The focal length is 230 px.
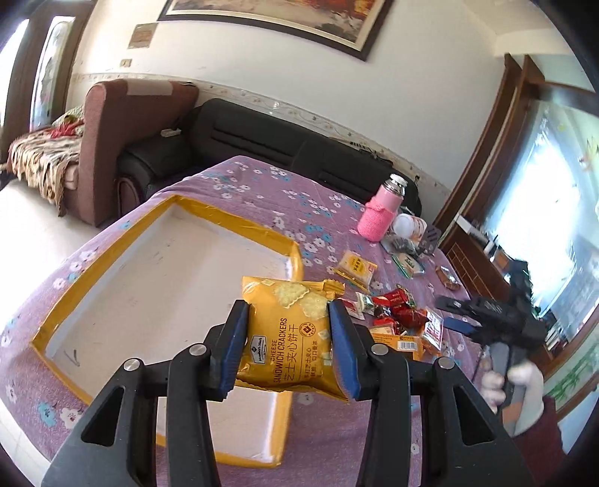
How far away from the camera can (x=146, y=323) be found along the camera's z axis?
204mm

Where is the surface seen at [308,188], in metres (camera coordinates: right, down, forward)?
(0.066, -0.184, 0.730)

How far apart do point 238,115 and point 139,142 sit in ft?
2.343

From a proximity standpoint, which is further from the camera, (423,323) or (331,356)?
(423,323)

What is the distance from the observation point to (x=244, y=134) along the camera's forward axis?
1.454 meters

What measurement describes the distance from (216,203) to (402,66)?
187.7 cm

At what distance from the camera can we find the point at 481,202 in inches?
47.46

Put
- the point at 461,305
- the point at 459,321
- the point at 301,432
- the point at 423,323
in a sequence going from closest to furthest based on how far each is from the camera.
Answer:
the point at 301,432 < the point at 461,305 < the point at 459,321 < the point at 423,323

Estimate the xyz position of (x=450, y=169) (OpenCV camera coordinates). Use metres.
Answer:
(1.456, -0.680, 1.612)

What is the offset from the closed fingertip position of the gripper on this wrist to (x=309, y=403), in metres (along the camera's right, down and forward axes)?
(0.023, 0.135, 0.077)

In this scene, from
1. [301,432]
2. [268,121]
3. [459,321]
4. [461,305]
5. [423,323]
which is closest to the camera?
[301,432]

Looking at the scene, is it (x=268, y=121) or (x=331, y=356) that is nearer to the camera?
(x=331, y=356)

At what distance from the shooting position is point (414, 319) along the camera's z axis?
1.169ft

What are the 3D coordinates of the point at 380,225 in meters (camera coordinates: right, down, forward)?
(0.242, -0.053, 0.570)

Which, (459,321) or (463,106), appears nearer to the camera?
(459,321)

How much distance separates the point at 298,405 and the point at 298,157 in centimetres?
150.7

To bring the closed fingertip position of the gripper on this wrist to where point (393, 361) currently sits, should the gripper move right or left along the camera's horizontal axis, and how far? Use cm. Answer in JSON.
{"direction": "right", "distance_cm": 3.4}

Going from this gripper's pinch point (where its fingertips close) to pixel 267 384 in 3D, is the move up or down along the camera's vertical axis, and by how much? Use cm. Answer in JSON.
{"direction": "down", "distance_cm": 2.4}

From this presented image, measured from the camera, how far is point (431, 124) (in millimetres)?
1452

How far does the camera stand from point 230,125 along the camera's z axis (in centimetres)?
143.4

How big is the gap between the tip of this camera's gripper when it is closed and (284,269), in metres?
0.240

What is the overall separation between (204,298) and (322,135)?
157.9 centimetres

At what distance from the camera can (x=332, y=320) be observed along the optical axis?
0.316ft

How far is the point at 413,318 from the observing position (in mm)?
356

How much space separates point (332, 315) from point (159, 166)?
1355mm

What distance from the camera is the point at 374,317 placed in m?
0.358

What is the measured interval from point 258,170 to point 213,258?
45.1 centimetres
